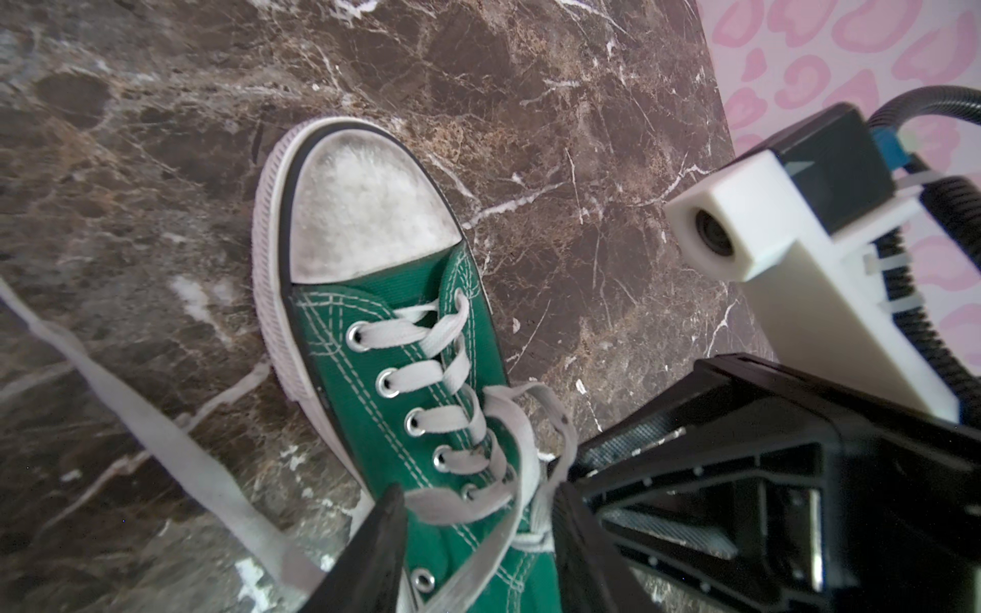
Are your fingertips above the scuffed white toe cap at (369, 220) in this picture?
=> no
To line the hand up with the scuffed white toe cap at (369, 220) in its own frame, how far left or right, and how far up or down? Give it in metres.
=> 0.035 left, then 0.059 up
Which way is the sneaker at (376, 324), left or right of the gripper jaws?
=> left
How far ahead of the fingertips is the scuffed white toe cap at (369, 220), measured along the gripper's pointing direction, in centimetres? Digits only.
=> 5.7
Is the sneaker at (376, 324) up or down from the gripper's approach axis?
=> up
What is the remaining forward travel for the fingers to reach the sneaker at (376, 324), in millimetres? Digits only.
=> 38
